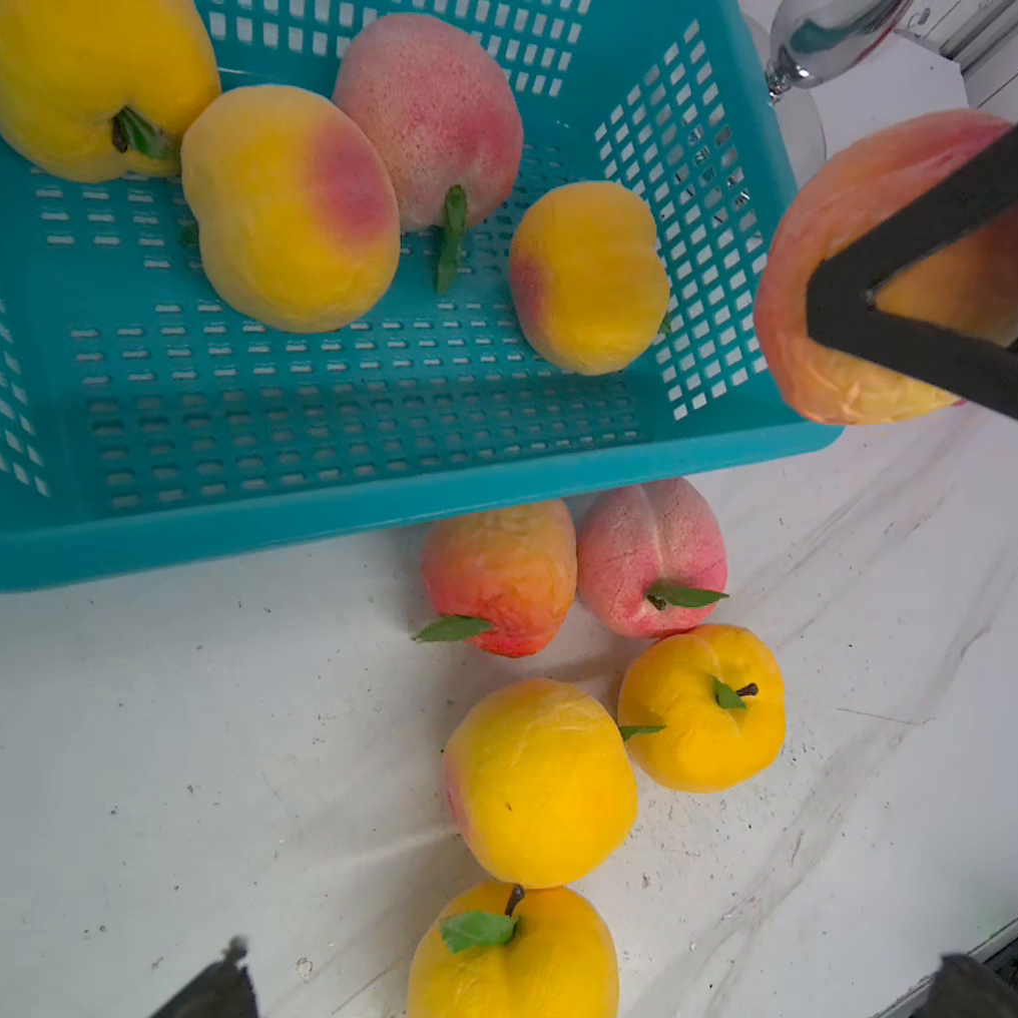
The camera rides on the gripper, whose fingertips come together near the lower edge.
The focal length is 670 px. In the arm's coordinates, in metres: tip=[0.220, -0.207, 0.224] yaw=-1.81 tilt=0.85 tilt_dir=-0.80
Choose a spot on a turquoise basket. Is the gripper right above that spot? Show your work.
Turquoise basket: at (46, 419)
Going straight down, the gripper lands at: (305, 844)
Error right in the picture ≈ -0.101 m
Error up in the picture ≈ 0.143 m
Picture right, in the arm's axes = (cos(yaw), sin(yaw)) = (cos(-1.81), sin(-1.81)) = (-0.237, -0.972)
Picture up, in the arm's axes = (-sin(yaw), cos(yaw)) = (0.972, -0.237)
Move = error right · picture right + error up · picture up = -0.101 · (-0.237, -0.972) + 0.143 · (0.972, -0.237) = (0.163, 0.064) m
Target = tip + move = (0.220, -0.207) + (0.163, 0.064) = (0.383, -0.143) m
Distance to move = √(0.163² + 0.064²) = 0.175 m
Lined up (within 0.02 m)? 0.175 ≥ 0.02, so no
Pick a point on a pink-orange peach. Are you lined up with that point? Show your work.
Pink-orange peach: at (975, 290)
Going straight down, the gripper lands at: (305, 844)
Error right in the picture ≈ 0.087 m
Error up in the picture ≈ 0.121 m
Picture right, in the arm's axes = (cos(yaw), sin(yaw)) = (cos(-1.81), sin(-1.81)) = (-0.237, -0.972)
Picture up, in the arm's axes = (-sin(yaw), cos(yaw)) = (0.972, -0.237)
Move = error right · picture right + error up · picture up = 0.087 · (-0.237, -0.972) + 0.121 · (0.972, -0.237) = (0.097, -0.113) m
Target = tip + move = (0.220, -0.207) + (0.097, -0.113) = (0.317, -0.320) m
Distance to move = √(0.097² + (-0.113)²) = 0.149 m
Lined up (within 0.02 m)? 0.149 ≥ 0.02, so no
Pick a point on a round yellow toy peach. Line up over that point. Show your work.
Round yellow toy peach: at (287, 185)
Going straight down, the gripper lands at: (305, 844)
Error right in the picture ≈ -0.036 m
Error up in the picture ≈ 0.211 m
Picture right, in the arm's axes = (cos(yaw), sin(yaw)) = (cos(-1.81), sin(-1.81)) = (-0.237, -0.972)
Picture up, in the arm's axes = (-sin(yaw), cos(yaw)) = (0.972, -0.237)
Move = error right · picture right + error up · picture up = -0.036 · (-0.237, -0.972) + 0.211 · (0.972, -0.237) = (0.214, -0.015) m
Target = tip + move = (0.220, -0.207) + (0.214, -0.015) = (0.434, -0.222) m
Distance to move = √(0.214² + (-0.015)²) = 0.215 m
Lined up to begin with (within 0.02 m)? 0.215 ≥ 0.02, so no
